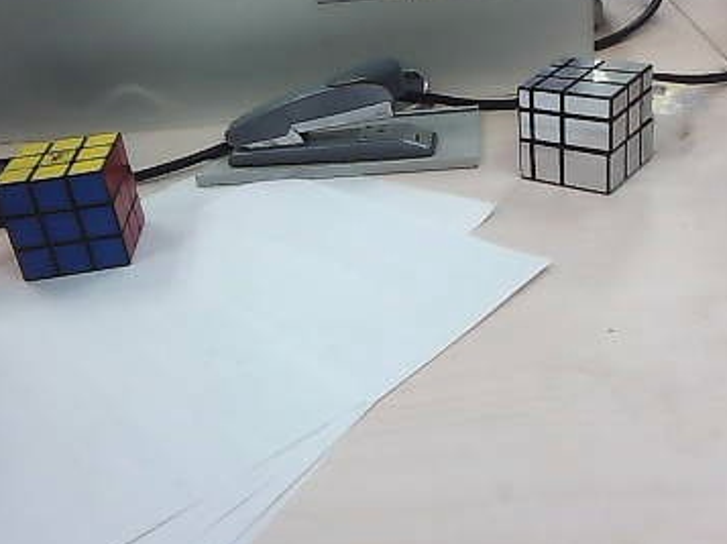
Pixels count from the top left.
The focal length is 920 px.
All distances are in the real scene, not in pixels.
- How far are the spot at pixel (222, 292) and the spot at pixel (666, 33) from each other? A rough figure will do.
- Around 0.46 meters.
- For the spot at pixel (318, 78) and the spot at pixel (420, 355), which is farther from the camera?
- The spot at pixel (318, 78).
- Less than 0.4 meters from the camera: is that where the spot at pixel (518, 31) is? True or false?
- False.
